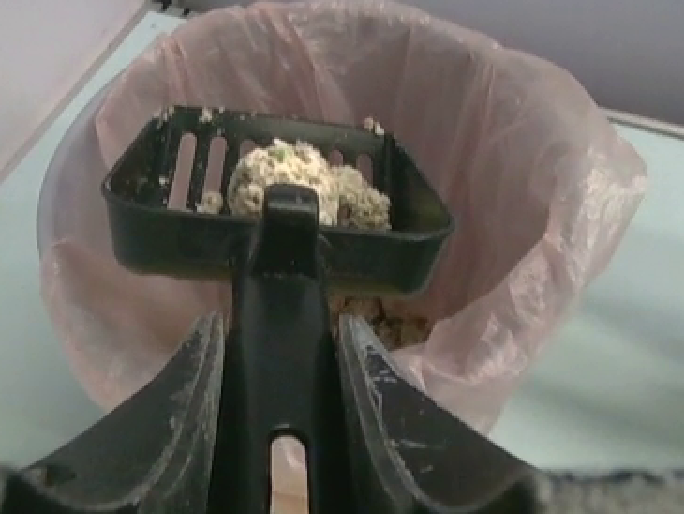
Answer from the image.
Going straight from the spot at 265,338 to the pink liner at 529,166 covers 21.9cm.
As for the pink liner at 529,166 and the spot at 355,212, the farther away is the pink liner at 529,166.
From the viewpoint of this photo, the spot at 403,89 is 41.0cm away.
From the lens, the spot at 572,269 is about 28.4cm away.
